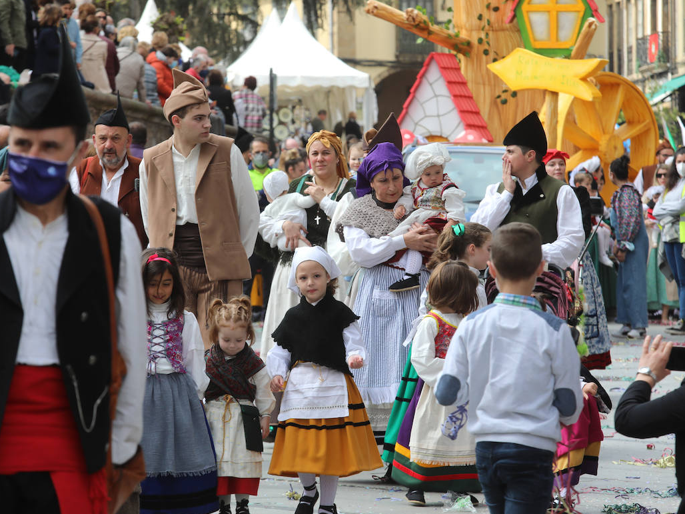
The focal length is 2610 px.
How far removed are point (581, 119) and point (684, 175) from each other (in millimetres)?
6190

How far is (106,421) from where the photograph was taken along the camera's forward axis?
6.62 m

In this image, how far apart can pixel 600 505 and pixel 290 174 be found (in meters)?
15.8

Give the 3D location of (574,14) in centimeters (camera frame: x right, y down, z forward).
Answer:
(334, -350, 3768)

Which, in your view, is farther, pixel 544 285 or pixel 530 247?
pixel 544 285

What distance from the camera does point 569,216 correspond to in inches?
583

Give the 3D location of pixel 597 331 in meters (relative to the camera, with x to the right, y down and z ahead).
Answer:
(1.92, 0.56, 19.63)

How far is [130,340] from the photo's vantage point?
270 inches

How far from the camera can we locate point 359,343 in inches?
529

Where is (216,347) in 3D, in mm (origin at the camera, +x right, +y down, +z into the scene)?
(-627, 449, 13040)

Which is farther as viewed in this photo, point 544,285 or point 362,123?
point 362,123

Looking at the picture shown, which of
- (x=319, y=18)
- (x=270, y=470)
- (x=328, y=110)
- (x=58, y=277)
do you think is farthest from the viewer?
(x=319, y=18)

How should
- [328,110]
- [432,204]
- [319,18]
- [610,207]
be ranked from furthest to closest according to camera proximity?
[319,18]
[328,110]
[610,207]
[432,204]

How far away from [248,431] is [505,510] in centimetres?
394

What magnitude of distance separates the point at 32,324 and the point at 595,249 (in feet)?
76.8

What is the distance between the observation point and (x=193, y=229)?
14607mm

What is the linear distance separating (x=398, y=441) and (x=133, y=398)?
7185mm

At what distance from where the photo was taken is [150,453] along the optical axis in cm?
1202

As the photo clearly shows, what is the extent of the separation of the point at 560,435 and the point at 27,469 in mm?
3073

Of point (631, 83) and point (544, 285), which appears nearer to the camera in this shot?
point (544, 285)

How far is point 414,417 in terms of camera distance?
44.7 feet

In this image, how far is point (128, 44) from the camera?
36632 millimetres

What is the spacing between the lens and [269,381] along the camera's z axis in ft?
43.0
